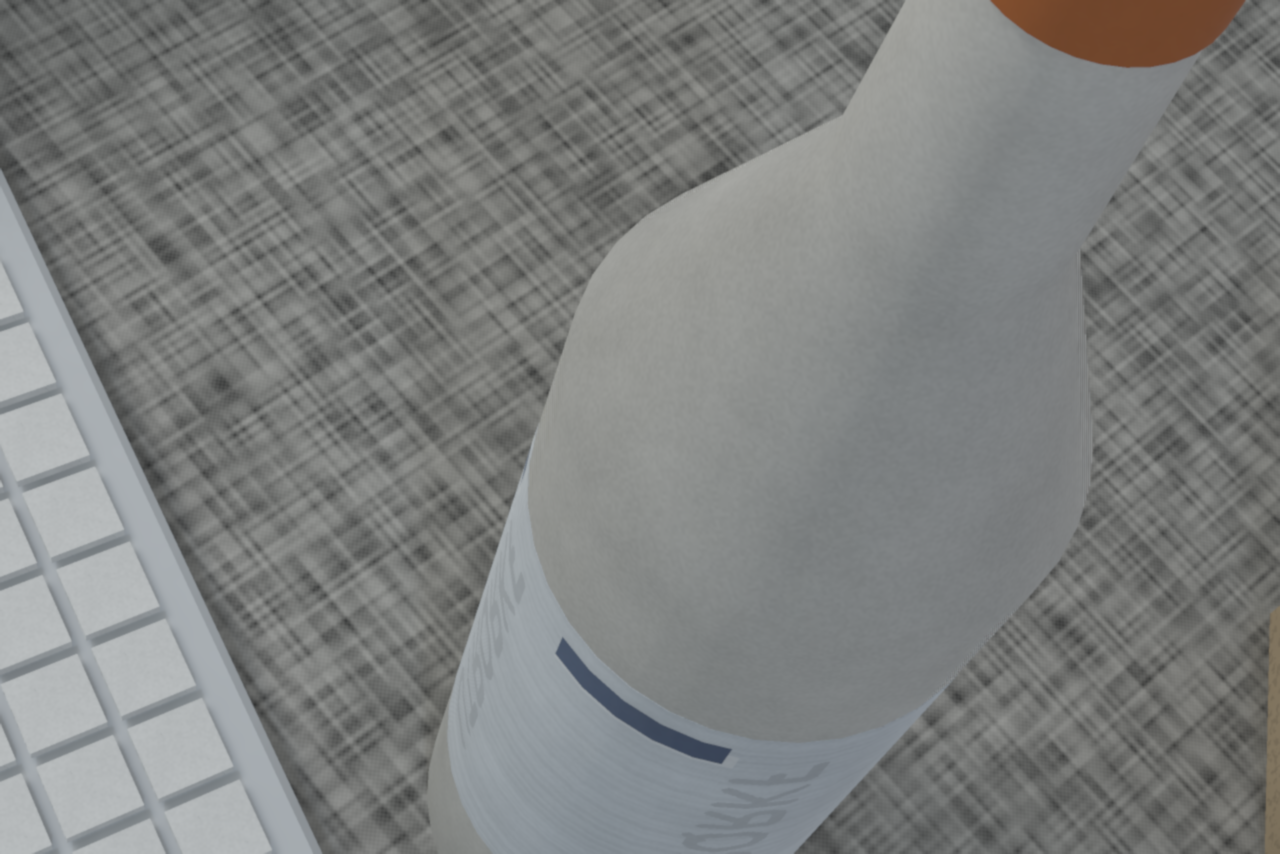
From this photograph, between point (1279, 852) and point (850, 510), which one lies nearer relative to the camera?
point (850, 510)

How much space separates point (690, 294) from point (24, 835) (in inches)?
8.55

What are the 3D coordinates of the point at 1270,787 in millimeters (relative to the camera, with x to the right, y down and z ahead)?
(144, 83, 486)

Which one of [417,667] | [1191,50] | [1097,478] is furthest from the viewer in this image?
[1097,478]

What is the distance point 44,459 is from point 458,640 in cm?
9.7

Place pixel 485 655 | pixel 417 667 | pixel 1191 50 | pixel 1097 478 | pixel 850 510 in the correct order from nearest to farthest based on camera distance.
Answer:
pixel 1191 50 → pixel 850 510 → pixel 485 655 → pixel 417 667 → pixel 1097 478

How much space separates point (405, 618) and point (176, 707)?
57mm

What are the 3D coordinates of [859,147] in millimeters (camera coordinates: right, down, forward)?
(24, -31, 236)

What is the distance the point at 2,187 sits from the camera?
482mm

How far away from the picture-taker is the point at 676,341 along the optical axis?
268mm

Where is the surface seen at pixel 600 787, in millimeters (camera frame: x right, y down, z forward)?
(-6, 59, 346)

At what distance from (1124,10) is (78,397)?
0.316 m

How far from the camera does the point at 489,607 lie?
0.360 m

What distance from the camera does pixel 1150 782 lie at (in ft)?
1.590

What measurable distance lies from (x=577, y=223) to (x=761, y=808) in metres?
0.217

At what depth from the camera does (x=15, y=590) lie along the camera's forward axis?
437 mm

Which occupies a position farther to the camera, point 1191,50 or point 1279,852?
point 1279,852

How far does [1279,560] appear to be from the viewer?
1.699ft

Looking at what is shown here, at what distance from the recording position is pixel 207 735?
0.430 metres

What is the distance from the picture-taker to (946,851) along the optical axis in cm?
46.8

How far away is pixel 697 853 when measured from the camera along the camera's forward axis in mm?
362

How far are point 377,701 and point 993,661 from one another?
14.2 centimetres
